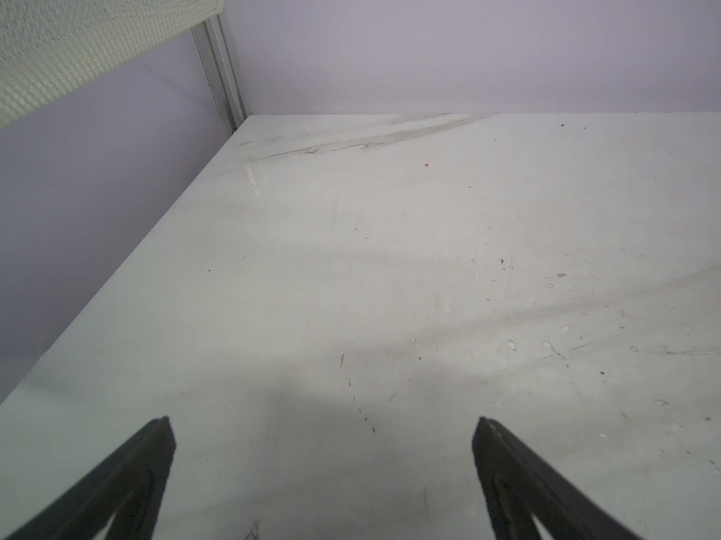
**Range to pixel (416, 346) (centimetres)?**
18.5

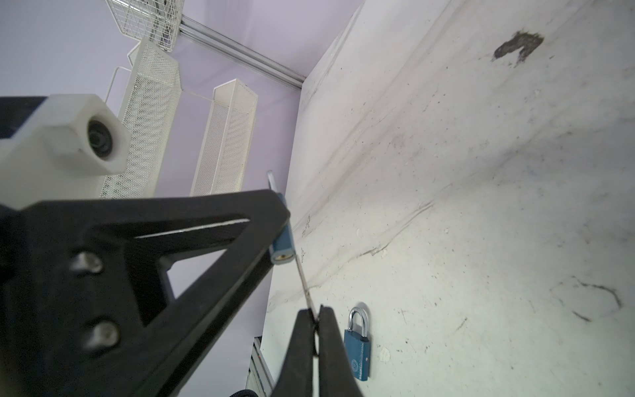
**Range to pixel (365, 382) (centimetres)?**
23.8

